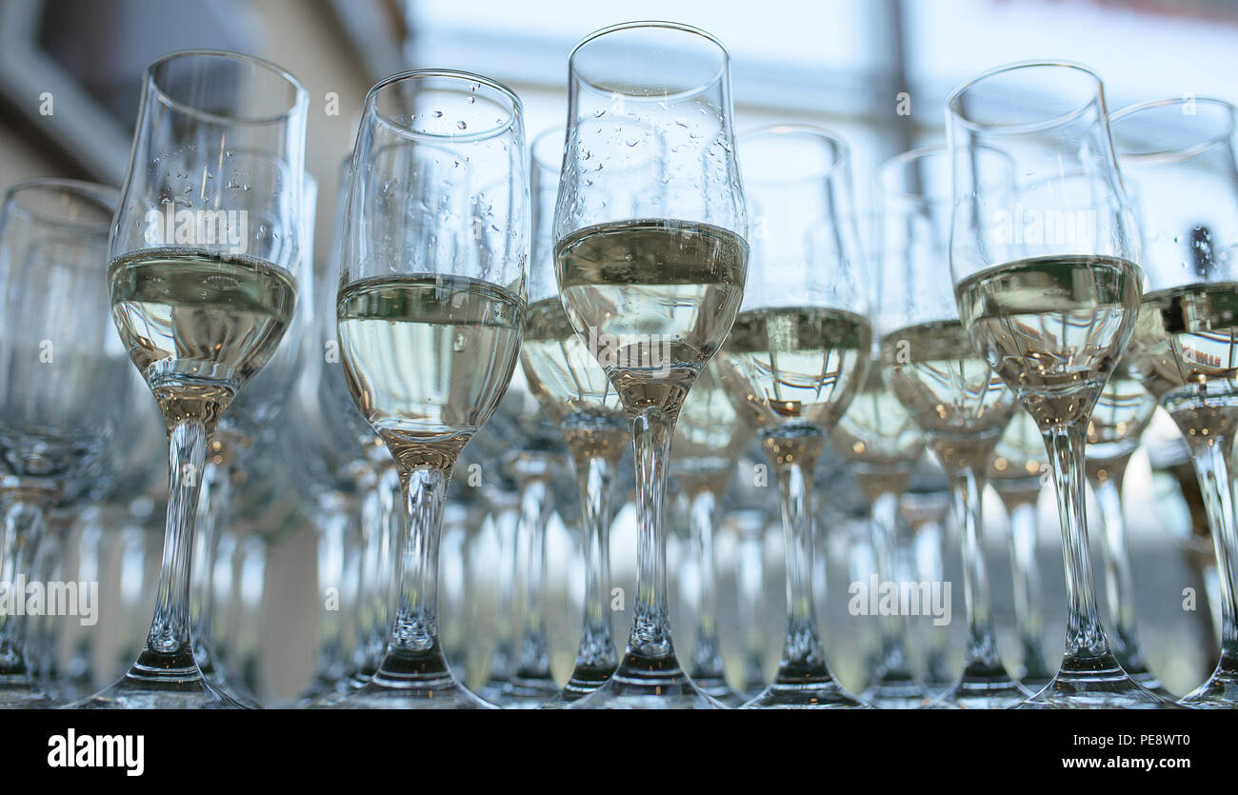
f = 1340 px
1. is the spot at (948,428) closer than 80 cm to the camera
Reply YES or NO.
YES
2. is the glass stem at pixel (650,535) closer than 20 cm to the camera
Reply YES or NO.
NO
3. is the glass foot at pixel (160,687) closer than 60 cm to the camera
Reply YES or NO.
YES
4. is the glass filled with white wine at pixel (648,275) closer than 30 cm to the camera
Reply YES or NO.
NO
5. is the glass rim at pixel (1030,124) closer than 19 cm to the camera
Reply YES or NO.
NO
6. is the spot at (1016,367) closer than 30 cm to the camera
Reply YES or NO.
NO
